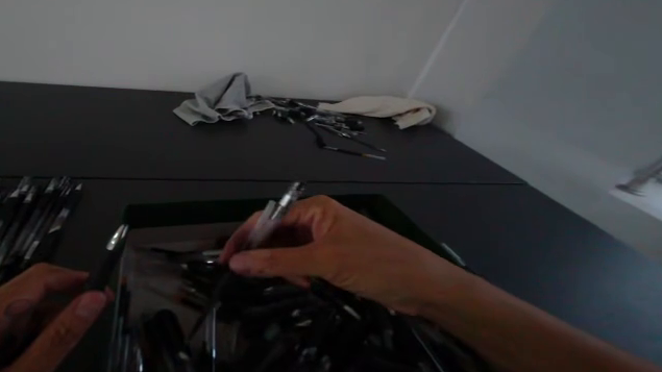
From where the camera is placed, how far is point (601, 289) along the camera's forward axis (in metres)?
0.677

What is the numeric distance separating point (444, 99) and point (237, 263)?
32.28 inches

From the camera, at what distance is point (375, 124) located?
2.662 feet

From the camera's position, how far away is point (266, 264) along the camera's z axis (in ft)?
0.675

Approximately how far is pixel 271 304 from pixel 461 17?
89.8cm

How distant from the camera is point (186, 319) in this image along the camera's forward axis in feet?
1.007

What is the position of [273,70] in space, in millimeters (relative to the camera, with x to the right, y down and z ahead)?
(-153, -440, 888)

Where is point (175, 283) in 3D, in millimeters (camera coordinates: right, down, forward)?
(-150, 124, 329)

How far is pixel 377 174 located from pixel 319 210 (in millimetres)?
417

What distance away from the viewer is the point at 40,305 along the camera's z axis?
6.17 inches

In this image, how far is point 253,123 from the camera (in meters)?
0.673

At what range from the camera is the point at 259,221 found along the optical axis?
21.5 centimetres

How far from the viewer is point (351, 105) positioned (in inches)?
34.00

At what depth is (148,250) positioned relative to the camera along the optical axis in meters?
0.344

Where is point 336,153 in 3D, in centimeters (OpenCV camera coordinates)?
(1.0, -8.0, 65.1)
